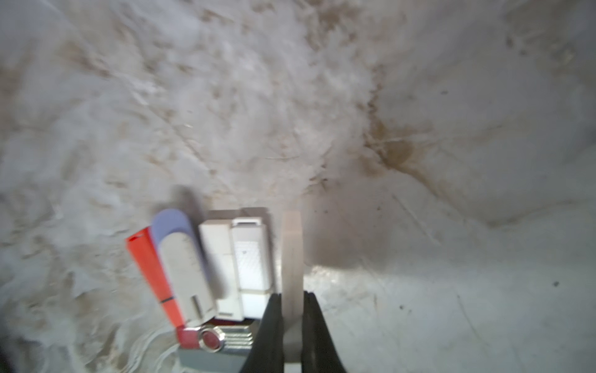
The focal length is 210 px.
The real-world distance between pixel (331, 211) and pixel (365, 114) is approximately 0.046 meters.
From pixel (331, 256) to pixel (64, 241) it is 0.189 meters.
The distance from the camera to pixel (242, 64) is 0.099 meters.
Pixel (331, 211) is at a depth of 0.106 meters.
